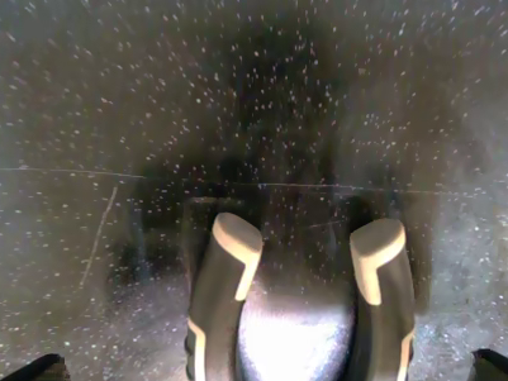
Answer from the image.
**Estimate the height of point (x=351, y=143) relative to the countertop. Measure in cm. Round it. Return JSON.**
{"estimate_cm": 0}

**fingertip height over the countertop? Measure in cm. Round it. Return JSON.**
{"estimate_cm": 2}

